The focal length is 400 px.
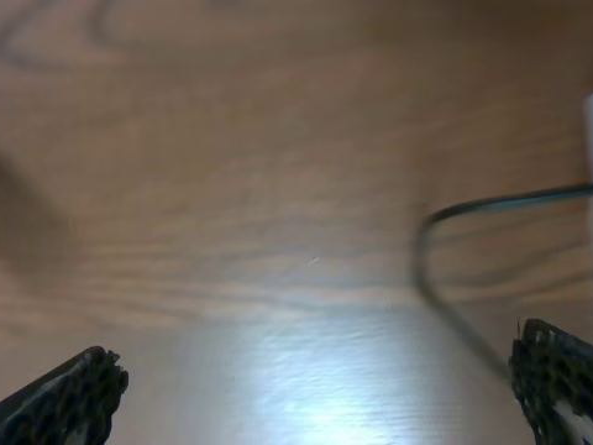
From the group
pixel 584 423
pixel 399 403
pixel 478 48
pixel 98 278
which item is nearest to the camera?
pixel 584 423

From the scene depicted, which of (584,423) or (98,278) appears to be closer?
(584,423)

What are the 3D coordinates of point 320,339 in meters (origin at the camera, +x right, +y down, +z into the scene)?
(0.020, 0.093, 0.321)

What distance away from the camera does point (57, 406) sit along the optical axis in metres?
0.08

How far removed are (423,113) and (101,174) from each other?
26.1 cm

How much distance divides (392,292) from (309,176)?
110mm

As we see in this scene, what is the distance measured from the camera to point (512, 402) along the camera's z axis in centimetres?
8.4

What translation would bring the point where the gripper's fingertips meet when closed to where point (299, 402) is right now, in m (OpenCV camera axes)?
(0.002, 0.113, 0.234)

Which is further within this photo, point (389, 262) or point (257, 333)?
point (257, 333)

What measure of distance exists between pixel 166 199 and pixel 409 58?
8.52 inches

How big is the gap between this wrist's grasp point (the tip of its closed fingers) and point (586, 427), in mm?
56

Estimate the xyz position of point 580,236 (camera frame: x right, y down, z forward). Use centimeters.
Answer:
(20.4, 1.0, 28.4)

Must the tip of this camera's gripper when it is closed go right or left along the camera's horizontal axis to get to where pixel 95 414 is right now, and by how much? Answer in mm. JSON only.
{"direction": "left", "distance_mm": 46}

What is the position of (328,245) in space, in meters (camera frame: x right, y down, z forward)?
(0.025, 0.018, 0.311)

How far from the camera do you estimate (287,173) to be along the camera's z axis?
0.31m

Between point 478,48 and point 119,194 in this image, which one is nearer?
point 478,48

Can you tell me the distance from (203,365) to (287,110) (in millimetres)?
220

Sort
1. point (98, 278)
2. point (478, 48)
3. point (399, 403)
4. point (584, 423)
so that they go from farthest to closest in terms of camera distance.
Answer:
point (98, 278), point (399, 403), point (478, 48), point (584, 423)

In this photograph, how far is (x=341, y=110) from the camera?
0.30m

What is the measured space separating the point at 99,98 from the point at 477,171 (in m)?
0.30

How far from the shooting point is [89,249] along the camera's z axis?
342mm

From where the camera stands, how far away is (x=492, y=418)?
12.04 inches

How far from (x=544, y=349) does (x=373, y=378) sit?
0.842 feet

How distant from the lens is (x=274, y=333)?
326mm

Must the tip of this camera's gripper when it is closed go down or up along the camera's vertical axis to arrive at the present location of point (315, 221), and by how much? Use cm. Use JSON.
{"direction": "up", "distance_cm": 3.5}

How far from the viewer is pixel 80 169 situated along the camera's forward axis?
33.5 cm

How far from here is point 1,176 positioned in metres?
0.35
